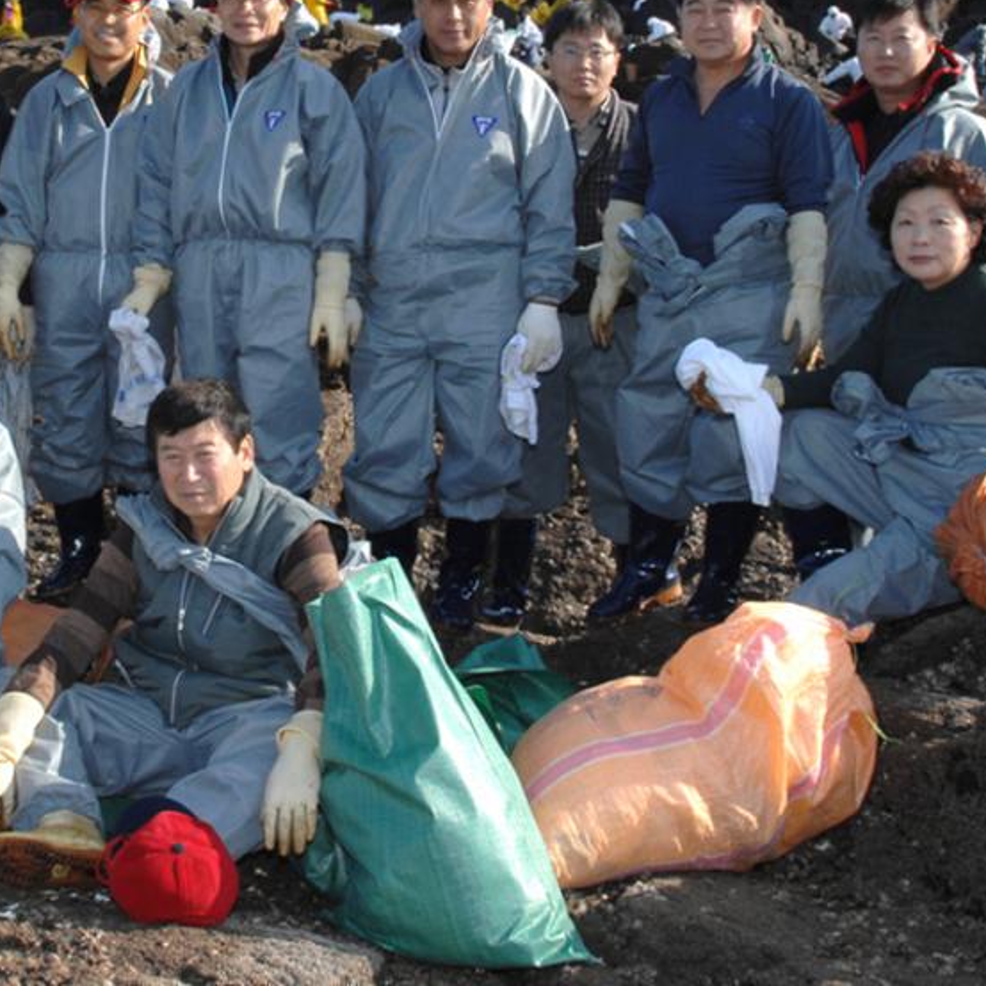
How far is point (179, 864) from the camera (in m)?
3.045
